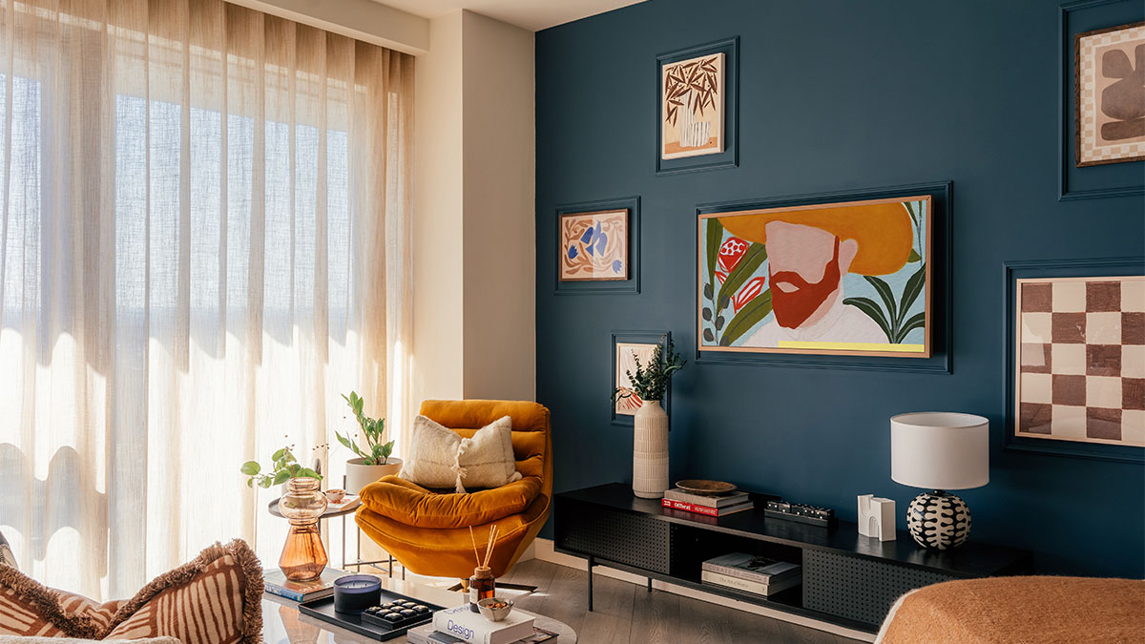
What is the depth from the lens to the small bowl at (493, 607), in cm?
214.1
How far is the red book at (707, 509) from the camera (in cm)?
352.7
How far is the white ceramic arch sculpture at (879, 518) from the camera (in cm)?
311.1
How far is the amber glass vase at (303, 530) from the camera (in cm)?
261.9
